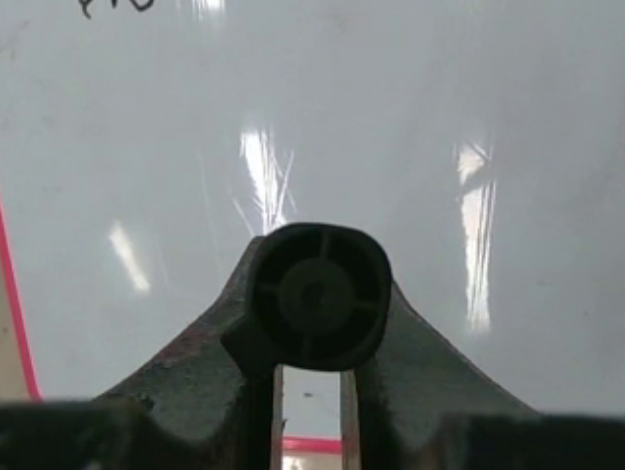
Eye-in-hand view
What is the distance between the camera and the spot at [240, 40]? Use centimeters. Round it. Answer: approximately 30 centimeters
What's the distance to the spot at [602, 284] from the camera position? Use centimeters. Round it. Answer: approximately 27 centimeters
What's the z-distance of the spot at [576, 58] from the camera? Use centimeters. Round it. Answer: approximately 25 centimeters
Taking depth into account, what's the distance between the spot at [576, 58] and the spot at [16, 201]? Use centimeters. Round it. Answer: approximately 27 centimeters
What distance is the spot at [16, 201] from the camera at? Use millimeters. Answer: approximately 380 millimeters
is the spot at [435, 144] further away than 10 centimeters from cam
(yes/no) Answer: yes
